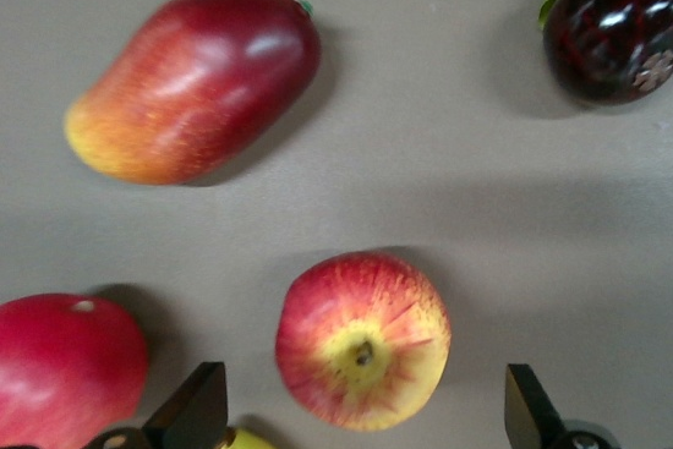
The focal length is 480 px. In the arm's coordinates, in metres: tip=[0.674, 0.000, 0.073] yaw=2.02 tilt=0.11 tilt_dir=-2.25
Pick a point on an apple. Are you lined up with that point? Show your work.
Apple: at (364, 338)
Spot straight below the gripper: (371, 373)
Error right in the picture ≈ -0.003 m
Error up in the picture ≈ 0.014 m
Picture right, in the arm's axes = (cos(yaw), sin(yaw)) = (cos(2.02), sin(2.02)) = (-0.434, 0.901)
Picture up, in the arm's axes = (-sin(yaw), cos(yaw)) = (-0.901, -0.434)
Move = error right × picture right + error up × picture up = -0.003 × (-0.434, 0.901) + 0.014 × (-0.901, -0.434) = (-0.011, -0.009) m
Goal = tip + move = (0.674, 0.000) + (-0.011, -0.009) = (0.663, -0.009) m
Length of the move = √((-0.011)² + (-0.009)²) = 0.014 m
Lined up (within 0.02 m)? 0.014 < 0.02, so yes
